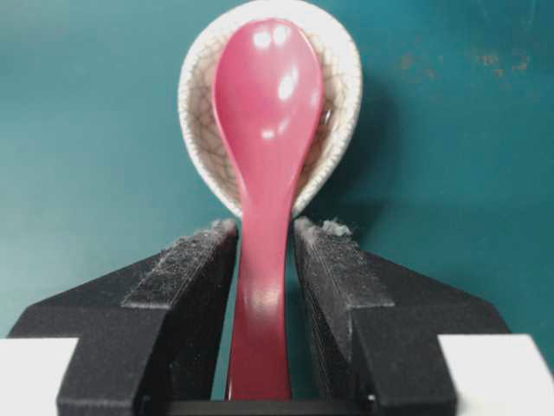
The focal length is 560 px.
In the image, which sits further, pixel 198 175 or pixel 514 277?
pixel 198 175

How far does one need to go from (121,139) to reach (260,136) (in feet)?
0.205

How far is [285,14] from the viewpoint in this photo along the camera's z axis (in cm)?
19.5

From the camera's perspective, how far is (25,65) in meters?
0.242

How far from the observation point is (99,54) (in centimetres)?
24.1

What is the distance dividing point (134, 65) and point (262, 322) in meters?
0.134

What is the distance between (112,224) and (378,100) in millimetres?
108

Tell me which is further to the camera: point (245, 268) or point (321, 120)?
point (321, 120)

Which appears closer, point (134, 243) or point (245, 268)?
point (245, 268)

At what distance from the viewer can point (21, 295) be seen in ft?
0.627

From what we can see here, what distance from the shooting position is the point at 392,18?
231mm

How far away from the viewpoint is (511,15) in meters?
0.224

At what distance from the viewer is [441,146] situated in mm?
201

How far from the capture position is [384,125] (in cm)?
20.8

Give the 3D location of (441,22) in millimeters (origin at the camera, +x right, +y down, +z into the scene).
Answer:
(67, -78, 227)

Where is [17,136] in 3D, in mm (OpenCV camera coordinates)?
(-102, -32, 224)

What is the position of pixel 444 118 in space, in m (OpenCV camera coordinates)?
(0.063, -0.036, 0.206)

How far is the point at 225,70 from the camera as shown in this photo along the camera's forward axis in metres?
0.193

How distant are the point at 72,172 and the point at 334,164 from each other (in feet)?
0.333

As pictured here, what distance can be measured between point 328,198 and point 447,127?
51 millimetres

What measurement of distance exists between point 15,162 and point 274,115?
0.346 feet
